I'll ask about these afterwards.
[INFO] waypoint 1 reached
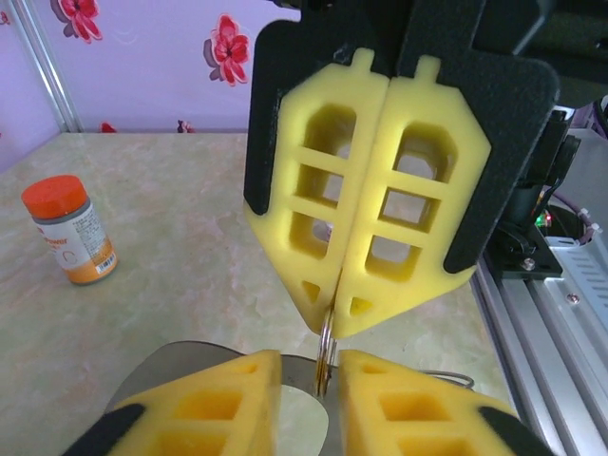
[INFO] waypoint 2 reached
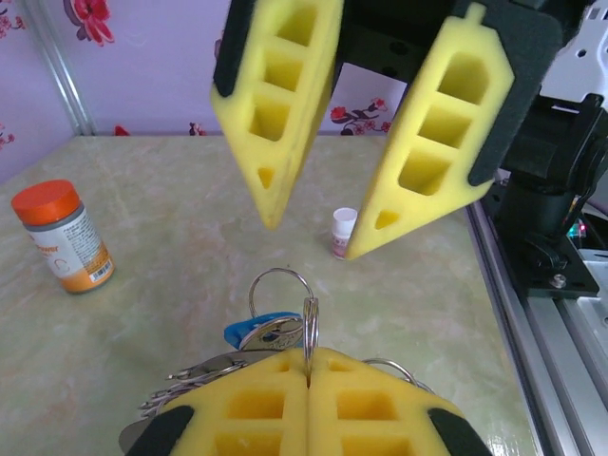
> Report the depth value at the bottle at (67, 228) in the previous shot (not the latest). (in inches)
~14.1 inches.
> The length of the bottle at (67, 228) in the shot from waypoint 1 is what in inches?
~4.5 inches.
